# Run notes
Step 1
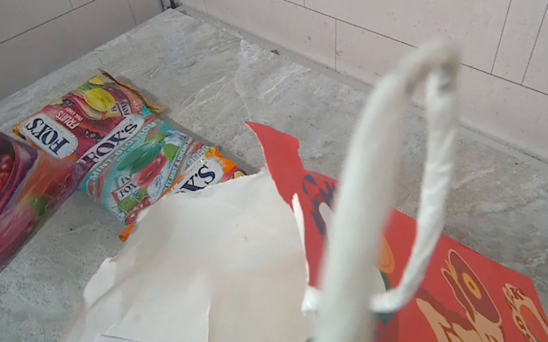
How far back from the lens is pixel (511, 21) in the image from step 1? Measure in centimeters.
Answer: Looks like 43.4 cm.
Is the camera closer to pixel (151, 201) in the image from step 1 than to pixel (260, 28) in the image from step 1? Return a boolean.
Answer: true
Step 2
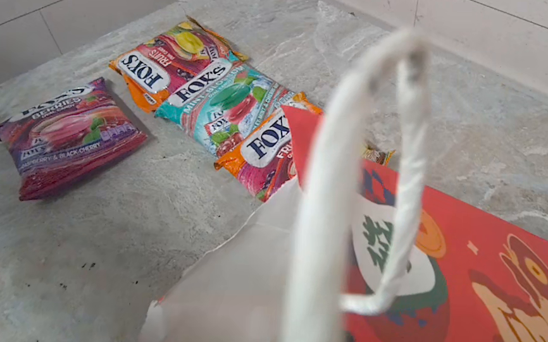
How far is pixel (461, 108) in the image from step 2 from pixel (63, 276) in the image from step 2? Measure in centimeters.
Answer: About 46.1 cm, straight-line.
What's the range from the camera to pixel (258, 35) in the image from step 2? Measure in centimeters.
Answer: Around 65.5 cm.
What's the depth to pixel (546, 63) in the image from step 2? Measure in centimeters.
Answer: It's 50.5 cm away.
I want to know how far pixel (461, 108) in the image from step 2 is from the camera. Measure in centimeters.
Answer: Roughly 50.5 cm from the viewpoint.
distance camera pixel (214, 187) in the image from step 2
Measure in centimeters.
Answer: Depth: 47.9 cm.
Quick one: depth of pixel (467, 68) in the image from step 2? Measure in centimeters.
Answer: Looks like 55.1 cm.
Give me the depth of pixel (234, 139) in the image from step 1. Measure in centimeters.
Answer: That's 57.4 cm.
